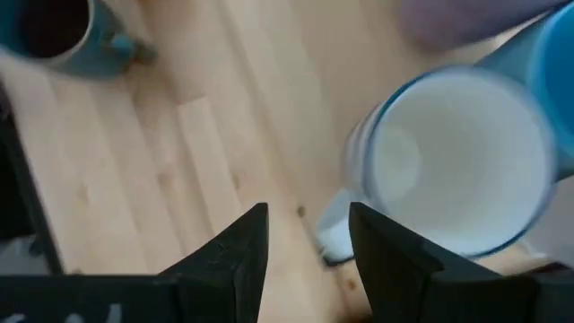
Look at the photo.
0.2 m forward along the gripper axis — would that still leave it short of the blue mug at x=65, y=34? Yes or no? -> yes
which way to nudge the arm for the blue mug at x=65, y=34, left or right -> left
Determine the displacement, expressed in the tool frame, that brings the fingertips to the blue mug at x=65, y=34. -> 0.263 m left, then 0.078 m up, then 0.265 m forward
